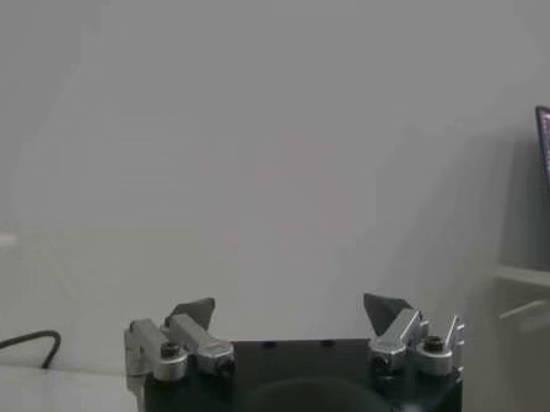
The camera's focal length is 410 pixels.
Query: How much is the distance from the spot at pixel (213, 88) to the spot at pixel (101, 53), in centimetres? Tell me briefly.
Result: Looks like 15.7 cm.
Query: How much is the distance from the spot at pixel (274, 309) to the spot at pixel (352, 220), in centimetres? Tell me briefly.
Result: Looks like 18.0 cm.
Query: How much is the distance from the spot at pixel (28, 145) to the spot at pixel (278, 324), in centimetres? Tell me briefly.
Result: Looks like 42.1 cm.
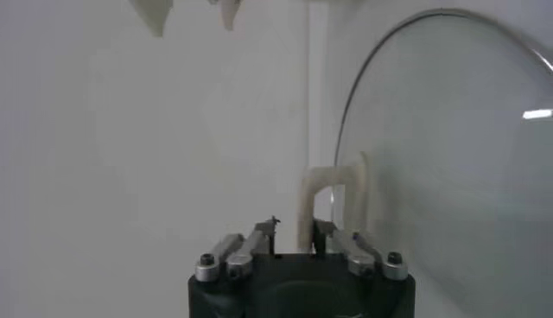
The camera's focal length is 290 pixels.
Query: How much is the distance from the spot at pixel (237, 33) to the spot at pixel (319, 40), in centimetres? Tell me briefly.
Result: Looks like 17.6 cm.
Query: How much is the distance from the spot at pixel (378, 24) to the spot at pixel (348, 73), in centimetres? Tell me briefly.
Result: Looks like 7.9 cm.
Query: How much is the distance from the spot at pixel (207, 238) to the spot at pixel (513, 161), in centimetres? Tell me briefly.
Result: Looks like 51.5 cm.
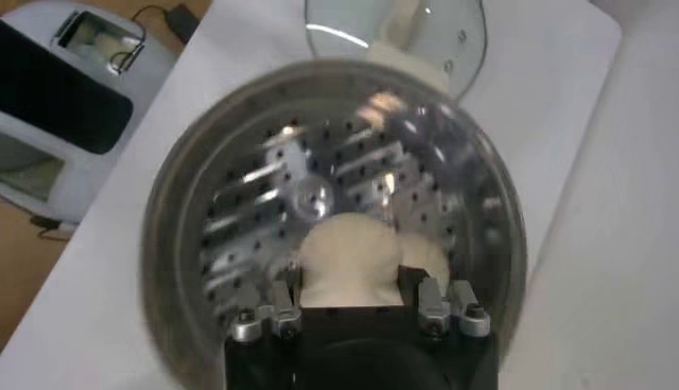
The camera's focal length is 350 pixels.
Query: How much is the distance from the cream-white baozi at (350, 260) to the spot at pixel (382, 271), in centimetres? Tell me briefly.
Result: Looks like 2.2 cm.
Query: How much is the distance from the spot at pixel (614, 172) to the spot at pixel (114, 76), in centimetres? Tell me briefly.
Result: Looks like 116.6 cm.
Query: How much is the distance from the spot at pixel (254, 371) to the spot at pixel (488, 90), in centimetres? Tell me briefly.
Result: Looks like 54.2 cm.
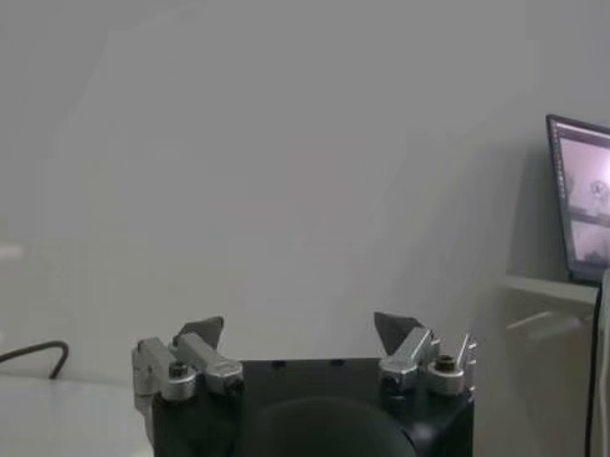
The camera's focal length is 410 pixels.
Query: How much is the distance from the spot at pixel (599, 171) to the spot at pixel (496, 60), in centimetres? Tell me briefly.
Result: Looks like 23.7 cm.
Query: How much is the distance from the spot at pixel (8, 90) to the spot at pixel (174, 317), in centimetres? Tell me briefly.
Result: Looks like 37.1 cm.
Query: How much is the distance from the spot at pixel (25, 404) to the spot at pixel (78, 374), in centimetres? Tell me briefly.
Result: Looks like 9.2 cm.
